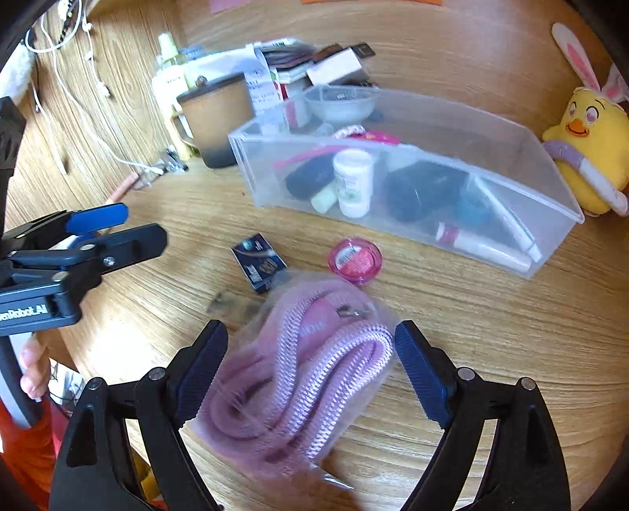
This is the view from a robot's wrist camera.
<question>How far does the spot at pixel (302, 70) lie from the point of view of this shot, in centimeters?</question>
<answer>About 25.7 cm</answer>
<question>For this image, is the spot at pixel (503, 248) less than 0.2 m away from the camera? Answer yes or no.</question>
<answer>Yes</answer>
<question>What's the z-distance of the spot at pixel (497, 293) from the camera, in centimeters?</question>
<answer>About 13.4 cm</answer>
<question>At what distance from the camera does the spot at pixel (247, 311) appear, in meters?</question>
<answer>About 0.145 m</answer>
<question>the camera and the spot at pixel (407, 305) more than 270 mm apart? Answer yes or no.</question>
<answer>No</answer>
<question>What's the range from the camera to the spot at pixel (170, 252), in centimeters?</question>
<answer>About 20.6 cm</answer>
